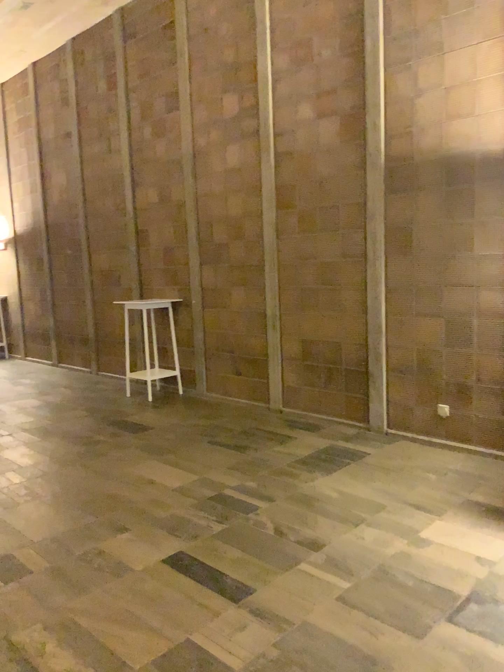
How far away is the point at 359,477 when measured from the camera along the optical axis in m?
3.98

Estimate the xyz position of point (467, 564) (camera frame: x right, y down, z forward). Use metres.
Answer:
(1.09, 1.19, 2.81)

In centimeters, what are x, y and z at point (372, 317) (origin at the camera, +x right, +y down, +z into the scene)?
(107, -10, 491)

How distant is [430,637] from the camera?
2.28 metres

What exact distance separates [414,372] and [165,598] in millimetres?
2897

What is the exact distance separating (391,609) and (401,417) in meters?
2.52

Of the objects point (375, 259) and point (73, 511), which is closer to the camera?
point (73, 511)

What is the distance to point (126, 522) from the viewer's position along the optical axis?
340 cm

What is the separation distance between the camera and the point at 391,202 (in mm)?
4691

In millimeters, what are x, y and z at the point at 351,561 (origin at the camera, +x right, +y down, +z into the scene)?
(520, 1202, 2871)

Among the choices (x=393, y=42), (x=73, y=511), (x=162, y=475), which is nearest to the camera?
(x=73, y=511)

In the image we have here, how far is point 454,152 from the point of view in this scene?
13.9ft

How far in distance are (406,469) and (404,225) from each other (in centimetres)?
197

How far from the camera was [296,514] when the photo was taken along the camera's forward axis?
3.44 meters

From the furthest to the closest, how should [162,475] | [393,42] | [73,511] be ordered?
1. [393,42]
2. [162,475]
3. [73,511]

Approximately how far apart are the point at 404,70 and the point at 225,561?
3.88m

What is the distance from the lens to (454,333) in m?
4.42

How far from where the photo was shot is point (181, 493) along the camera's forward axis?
380 cm

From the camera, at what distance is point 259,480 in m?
4.00

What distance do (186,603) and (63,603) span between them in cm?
58

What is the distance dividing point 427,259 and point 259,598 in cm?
298
